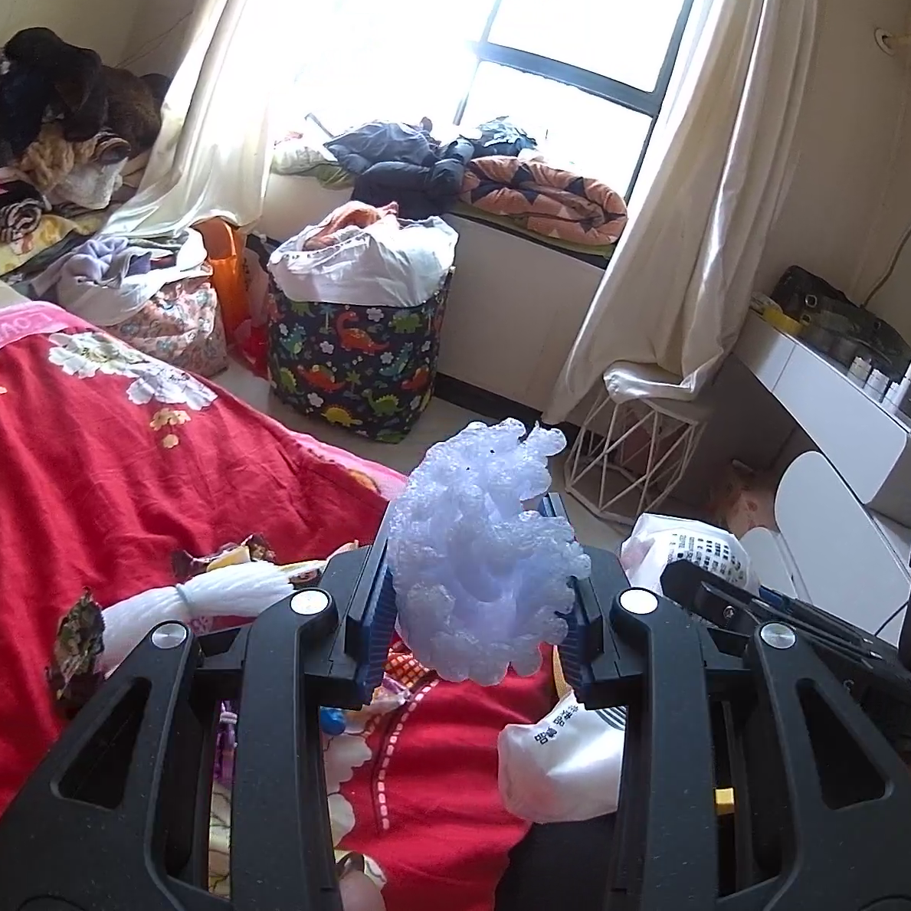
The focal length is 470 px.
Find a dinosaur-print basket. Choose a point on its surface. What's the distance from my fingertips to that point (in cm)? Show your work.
Where the fingertips would meet: pixel (466, 525), depth: about 13.1 cm
Dinosaur-print basket: pixel (359, 369), depth: about 123.3 cm
Ahead = object depth - fingertip depth = 123.3 - 13.1 = 110.2 cm
Right of the fingertips: about -28.7 cm
Down from the fingertips: about -12.1 cm
Distance = sqrt(ahead^2 + right^2 + down^2) = sqrt(110.2^2 + (-28.7)^2 + (-12.1)^2) = 114.5 cm
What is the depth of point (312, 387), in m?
1.288
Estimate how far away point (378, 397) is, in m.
1.292
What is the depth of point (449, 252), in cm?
129.9
